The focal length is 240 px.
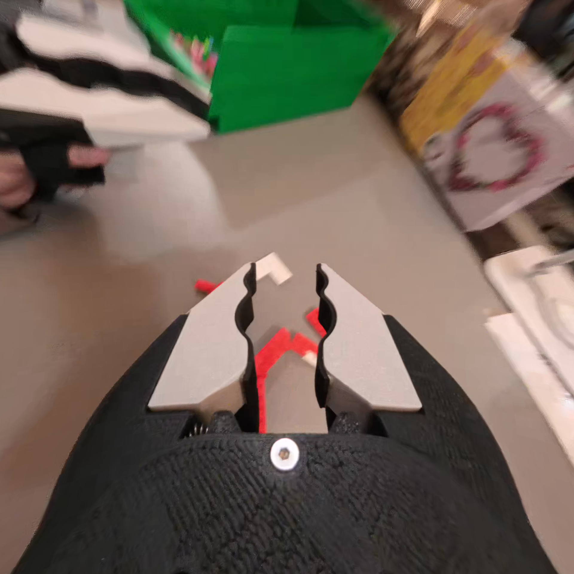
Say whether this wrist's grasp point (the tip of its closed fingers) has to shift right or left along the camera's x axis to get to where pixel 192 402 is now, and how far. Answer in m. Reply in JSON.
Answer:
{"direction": "left", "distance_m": 0.025}

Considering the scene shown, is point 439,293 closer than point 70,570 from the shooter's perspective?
No

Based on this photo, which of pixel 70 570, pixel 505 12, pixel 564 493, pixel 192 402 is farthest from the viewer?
pixel 505 12

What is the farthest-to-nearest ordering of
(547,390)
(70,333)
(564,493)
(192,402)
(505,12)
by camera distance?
(505,12) → (547,390) → (564,493) → (70,333) → (192,402)

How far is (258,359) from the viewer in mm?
198

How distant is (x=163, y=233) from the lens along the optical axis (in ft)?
0.766

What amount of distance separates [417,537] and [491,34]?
0.638m

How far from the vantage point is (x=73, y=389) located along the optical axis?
0.166m

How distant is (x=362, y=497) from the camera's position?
44 mm

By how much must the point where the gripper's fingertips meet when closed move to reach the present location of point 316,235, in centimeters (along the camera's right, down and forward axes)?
(3.6, -4.7, 13.2)

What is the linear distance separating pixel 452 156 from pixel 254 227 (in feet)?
1.080

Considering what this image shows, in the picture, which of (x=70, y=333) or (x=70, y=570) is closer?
(x=70, y=570)

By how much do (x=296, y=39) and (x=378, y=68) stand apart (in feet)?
0.863

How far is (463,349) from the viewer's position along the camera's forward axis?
0.271m

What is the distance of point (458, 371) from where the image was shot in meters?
0.257

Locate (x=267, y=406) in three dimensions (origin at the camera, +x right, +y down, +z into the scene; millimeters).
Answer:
(-16, 96, 194)

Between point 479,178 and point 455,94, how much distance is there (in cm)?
12.9

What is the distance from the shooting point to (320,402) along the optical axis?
0.654 feet

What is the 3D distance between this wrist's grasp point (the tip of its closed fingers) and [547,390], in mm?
350

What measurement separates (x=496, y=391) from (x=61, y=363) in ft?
1.310

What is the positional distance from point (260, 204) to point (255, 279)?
170mm

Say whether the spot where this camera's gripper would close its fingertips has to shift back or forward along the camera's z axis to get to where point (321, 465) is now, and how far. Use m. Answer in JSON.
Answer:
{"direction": "back", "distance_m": 0.105}

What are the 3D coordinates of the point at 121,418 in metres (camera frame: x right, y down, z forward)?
(-0.041, 0.033, 0.060)

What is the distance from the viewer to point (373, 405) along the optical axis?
0.206 feet

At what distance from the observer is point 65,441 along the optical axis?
153mm

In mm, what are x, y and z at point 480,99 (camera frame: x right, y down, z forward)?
(258, -251, 321)

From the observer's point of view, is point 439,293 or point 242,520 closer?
point 242,520
